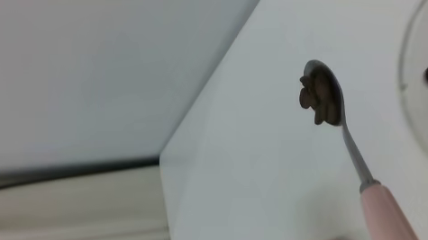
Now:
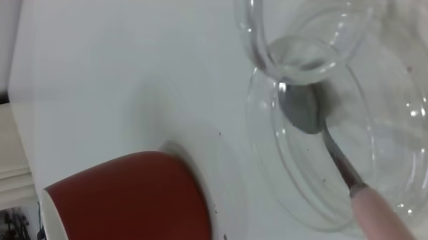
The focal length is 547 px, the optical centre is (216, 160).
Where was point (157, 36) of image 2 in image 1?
[343, 155]
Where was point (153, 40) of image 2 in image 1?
[338, 157]
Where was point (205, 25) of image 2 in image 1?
[395, 160]
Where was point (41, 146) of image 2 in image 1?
[188, 208]
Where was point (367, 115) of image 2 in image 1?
out of view
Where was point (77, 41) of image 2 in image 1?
[254, 138]
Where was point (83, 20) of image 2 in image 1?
[264, 123]
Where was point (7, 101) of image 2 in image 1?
[157, 164]
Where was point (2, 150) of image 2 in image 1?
[147, 205]
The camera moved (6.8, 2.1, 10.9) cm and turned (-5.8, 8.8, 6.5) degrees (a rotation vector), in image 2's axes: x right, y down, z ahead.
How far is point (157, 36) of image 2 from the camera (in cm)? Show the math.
Same point in image 1: (343, 155)
Lens distortion: small
Corrected for the turn = (343, 155) rotated by (5.8, -8.8, -6.5) degrees = (253, 91)
Shift in x = 253 - 157 = 96 px
Pixels from centre = 253 - 216 = 37 px
Depth = (focal length * move right - pixels from centre * move ahead) / shift = (547 * 6.8 - 37 * 10.9) / 96 = (3719.6 - 403.3) / 96 = 3316.3 / 96 = 34.5 cm
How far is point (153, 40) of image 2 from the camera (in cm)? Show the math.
Same point in image 1: (338, 157)
Lens distortion: small
Corrected for the turn = (338, 157) rotated by (5.8, -8.8, -6.5) degrees = (248, 93)
Shift in x = 248 - 153 = 95 px
Pixels from centre = 248 - 216 = 32 px
Depth = (focal length * move right - pixels from centre * move ahead) / shift = (547 * 6.8 - 32 * 10.9) / 95 = (3719.6 - 348.8) / 95 = 3370.8 / 95 = 35.5 cm
